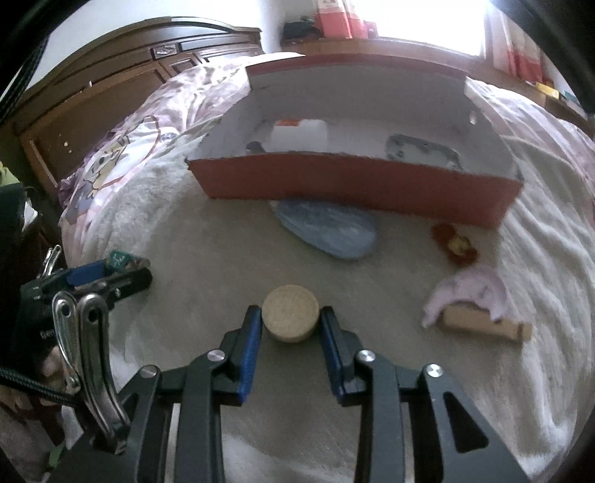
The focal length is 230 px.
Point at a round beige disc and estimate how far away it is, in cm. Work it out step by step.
Location: (290, 309)
Edge pixels: (290, 284), (290, 342)
Size in pixels = 342 - 284 = 58 px
Real size: about 3.2 cm
Depth = focal length * real size / size in pixels = 230 * 3.2 / 58 = 12.7 cm
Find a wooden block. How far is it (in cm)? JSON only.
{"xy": [457, 317], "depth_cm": 9.9}
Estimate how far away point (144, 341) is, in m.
0.145
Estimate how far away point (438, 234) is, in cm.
13.5
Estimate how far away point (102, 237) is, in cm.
21.8
